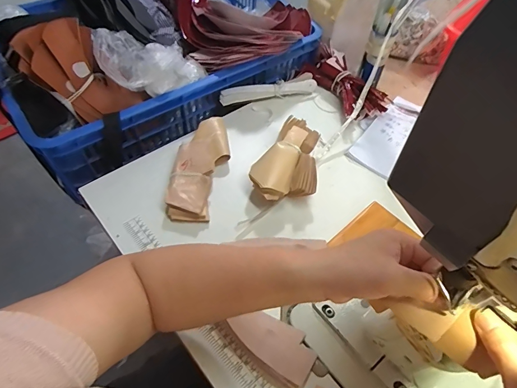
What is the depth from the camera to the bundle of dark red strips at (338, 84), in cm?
71.0
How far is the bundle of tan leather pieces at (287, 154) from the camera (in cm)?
57.0
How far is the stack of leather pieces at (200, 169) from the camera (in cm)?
57.8
